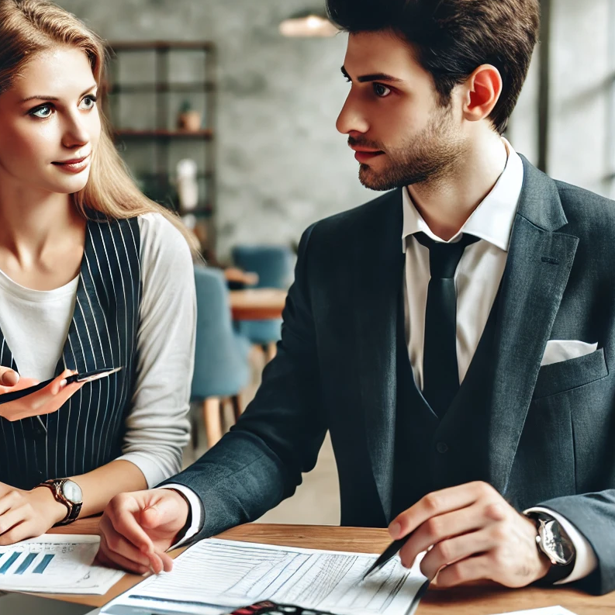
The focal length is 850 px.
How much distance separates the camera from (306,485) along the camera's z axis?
410cm

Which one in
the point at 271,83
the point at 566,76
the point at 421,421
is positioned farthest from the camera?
the point at 271,83

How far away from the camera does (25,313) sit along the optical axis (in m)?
1.60

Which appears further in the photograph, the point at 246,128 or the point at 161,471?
the point at 246,128

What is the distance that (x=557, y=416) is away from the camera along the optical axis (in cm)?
128

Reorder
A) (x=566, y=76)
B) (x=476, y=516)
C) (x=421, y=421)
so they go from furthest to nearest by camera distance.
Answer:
(x=566, y=76)
(x=421, y=421)
(x=476, y=516)

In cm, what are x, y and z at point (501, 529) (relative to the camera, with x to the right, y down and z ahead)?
(21, 24, 92)

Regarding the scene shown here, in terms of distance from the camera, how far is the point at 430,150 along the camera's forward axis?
1.39 m

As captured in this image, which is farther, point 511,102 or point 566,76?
point 566,76

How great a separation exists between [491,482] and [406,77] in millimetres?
651

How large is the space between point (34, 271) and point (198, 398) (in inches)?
95.9

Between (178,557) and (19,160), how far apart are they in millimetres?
878

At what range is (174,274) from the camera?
64.9 inches

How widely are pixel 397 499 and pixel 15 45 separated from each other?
1057 millimetres

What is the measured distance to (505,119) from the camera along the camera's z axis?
1511 mm

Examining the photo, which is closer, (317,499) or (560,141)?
(317,499)

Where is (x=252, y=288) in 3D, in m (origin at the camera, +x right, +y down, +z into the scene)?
(-0.47, -0.16, 7.18)

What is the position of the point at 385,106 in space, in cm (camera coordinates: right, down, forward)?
(13, -33, 139)

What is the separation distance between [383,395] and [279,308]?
3.10 metres

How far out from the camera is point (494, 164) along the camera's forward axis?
4.70ft

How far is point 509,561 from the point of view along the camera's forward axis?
91 centimetres

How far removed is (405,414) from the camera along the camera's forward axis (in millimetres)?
1370

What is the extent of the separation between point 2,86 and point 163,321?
0.52m
